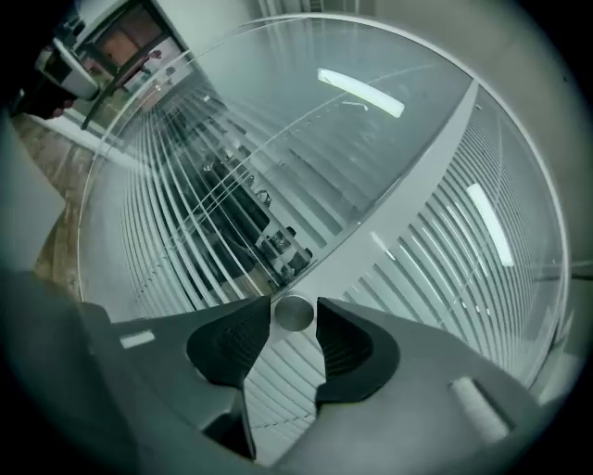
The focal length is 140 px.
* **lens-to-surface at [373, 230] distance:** 124 mm
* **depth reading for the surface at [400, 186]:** 126 mm
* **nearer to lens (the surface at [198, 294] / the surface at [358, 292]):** the surface at [358, 292]
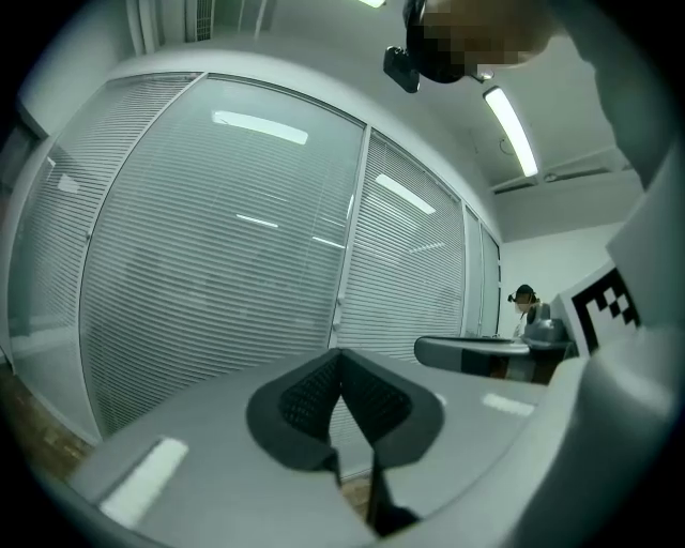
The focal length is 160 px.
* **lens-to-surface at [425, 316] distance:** 948 mm
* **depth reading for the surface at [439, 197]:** 1213 mm
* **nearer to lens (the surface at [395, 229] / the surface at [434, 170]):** the surface at [395, 229]
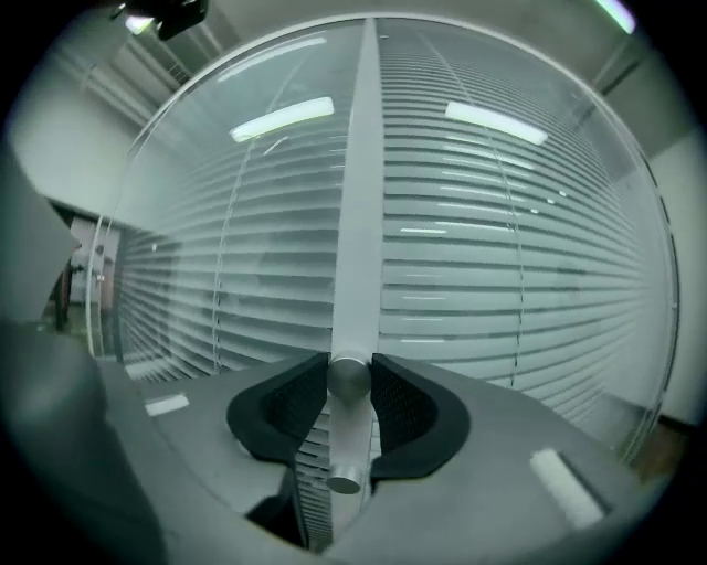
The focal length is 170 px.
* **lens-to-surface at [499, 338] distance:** 122 mm
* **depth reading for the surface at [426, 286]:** 137 mm
